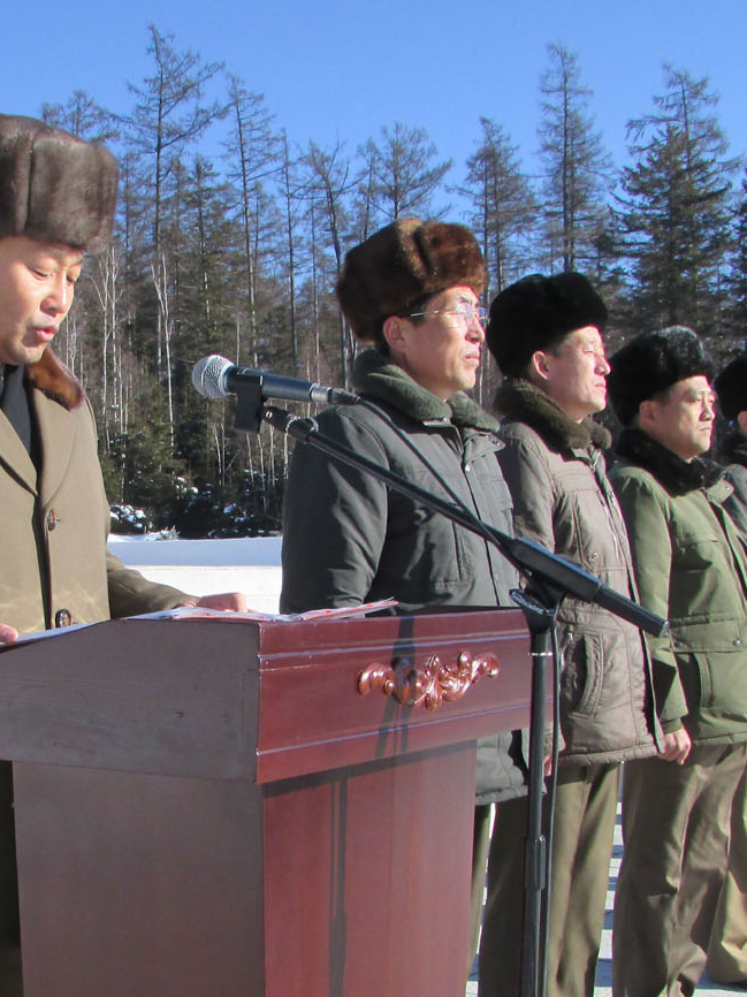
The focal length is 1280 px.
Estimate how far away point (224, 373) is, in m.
1.91
